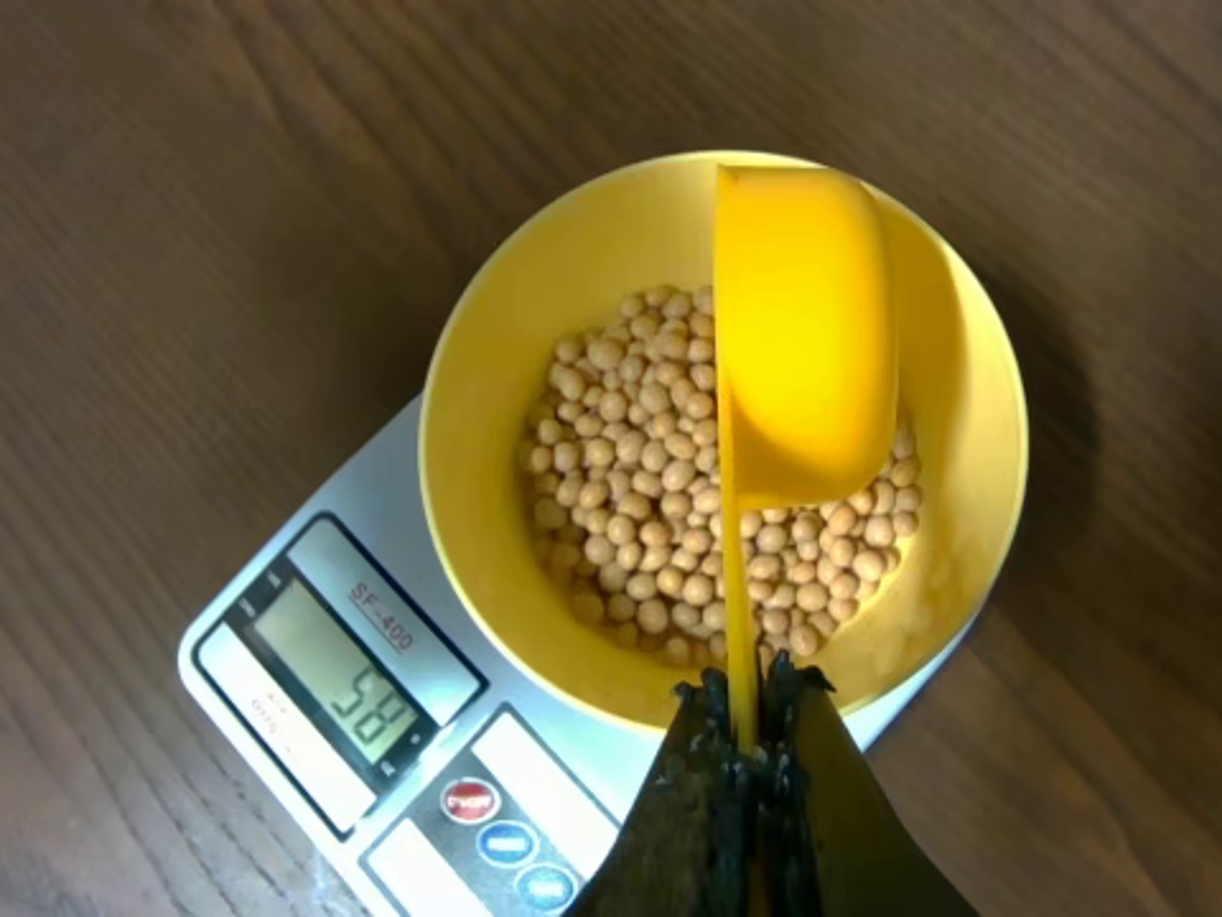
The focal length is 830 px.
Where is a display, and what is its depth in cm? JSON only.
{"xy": [372, 714], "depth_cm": 21.4}
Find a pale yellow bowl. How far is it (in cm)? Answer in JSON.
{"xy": [617, 240], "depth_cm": 18.9}
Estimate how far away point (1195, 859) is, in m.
0.215
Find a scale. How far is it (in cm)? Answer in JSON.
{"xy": [451, 780], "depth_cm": 20.8}
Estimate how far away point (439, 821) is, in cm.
20.7
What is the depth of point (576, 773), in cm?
20.5
